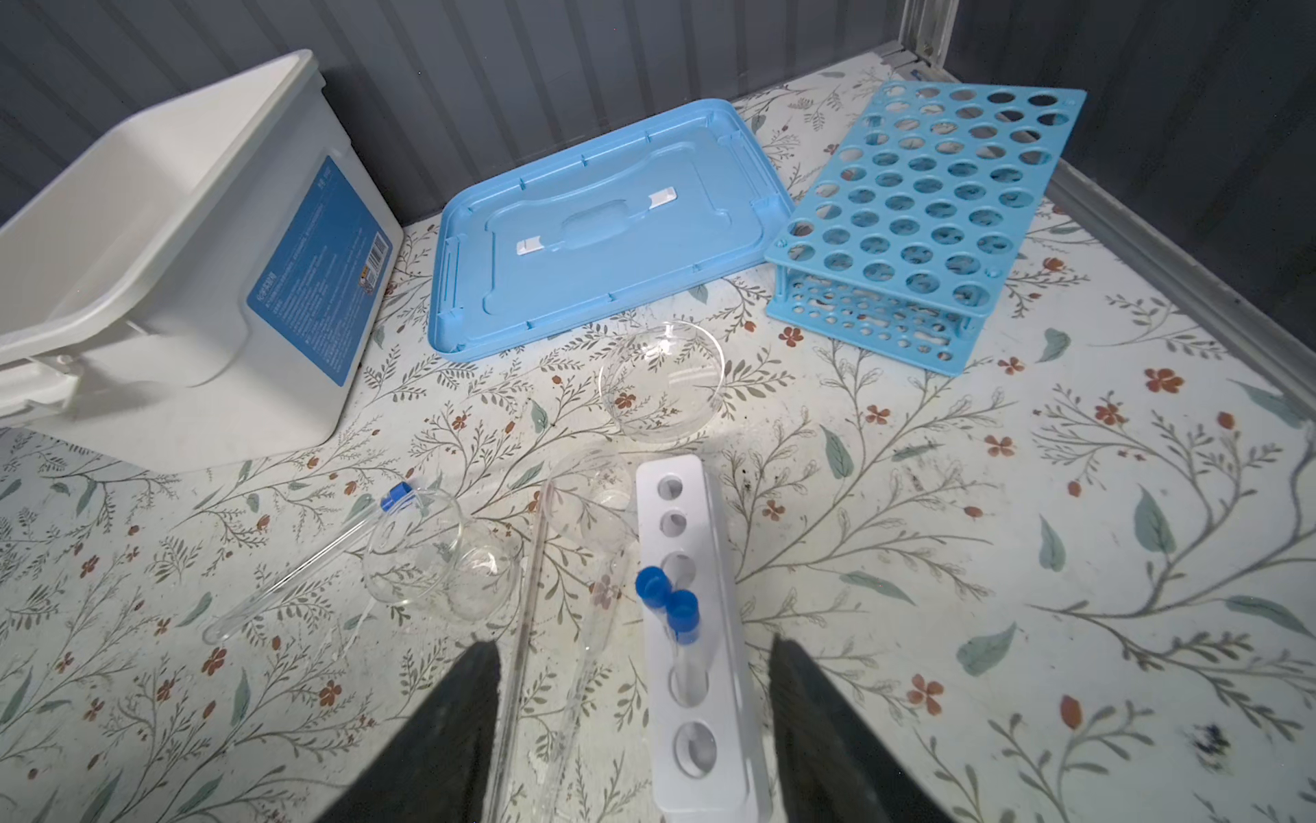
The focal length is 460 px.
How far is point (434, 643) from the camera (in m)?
0.28
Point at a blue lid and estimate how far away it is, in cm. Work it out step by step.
Location: (651, 210)
Endpoints: (433, 286), (772, 166)
Span in pixels = √((772 - 433)² + (286 - 166)²) = 360 px
Actual span ≈ 33.8 cm
Depth = focal length × actual span / span in pixels = 460 × 33.8 / 360 = 43.2 cm
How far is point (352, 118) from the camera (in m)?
0.51
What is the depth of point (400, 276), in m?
0.51
